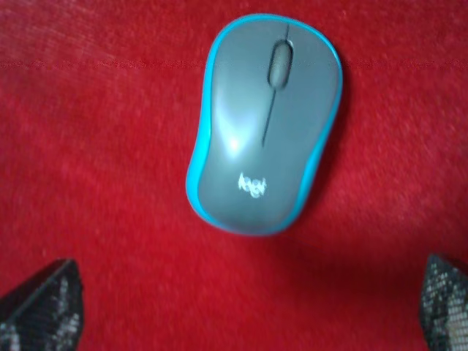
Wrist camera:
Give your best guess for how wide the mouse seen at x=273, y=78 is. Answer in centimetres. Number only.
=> 5.5
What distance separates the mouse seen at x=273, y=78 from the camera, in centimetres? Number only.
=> 17.9
